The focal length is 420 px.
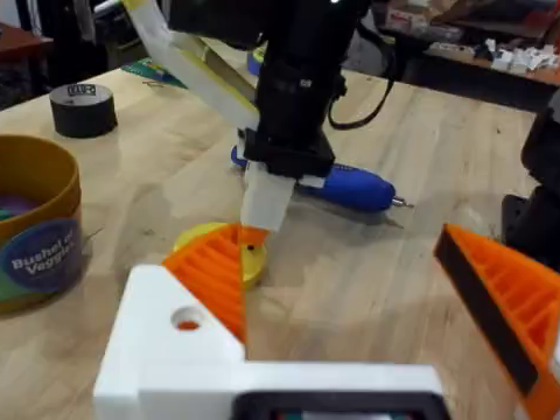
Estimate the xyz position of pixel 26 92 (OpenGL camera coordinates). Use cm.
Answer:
(-174.2, 80.7, -278.3)

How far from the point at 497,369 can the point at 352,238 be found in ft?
0.578

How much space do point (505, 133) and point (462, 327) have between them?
50.2cm

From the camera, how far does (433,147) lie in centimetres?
68.2

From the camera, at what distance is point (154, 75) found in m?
0.795

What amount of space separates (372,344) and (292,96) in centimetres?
21.0

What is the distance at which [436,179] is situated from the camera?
60.1 cm

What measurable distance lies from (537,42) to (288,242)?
6.070 feet

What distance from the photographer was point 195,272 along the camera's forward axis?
16.0 centimetres

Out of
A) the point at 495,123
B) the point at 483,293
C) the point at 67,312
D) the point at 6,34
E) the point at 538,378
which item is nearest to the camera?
the point at 538,378

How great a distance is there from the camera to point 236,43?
0.291 m

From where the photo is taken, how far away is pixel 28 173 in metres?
0.376

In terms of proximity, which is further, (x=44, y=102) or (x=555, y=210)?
(x=44, y=102)

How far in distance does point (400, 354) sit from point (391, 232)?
164 mm

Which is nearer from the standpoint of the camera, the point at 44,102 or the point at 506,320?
the point at 506,320

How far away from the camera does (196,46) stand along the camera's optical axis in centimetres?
29.5

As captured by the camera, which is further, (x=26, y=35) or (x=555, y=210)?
(x=26, y=35)

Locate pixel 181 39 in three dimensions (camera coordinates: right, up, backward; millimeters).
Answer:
(-66, 115, -281)

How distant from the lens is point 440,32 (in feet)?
6.314

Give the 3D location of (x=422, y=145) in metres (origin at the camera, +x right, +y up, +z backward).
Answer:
(0.221, 0.101, -0.685)

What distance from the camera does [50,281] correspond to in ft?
1.062

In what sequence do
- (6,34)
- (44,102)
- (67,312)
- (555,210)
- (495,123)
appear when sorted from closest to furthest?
(67,312)
(555,210)
(44,102)
(495,123)
(6,34)

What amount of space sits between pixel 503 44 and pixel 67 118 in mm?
1858
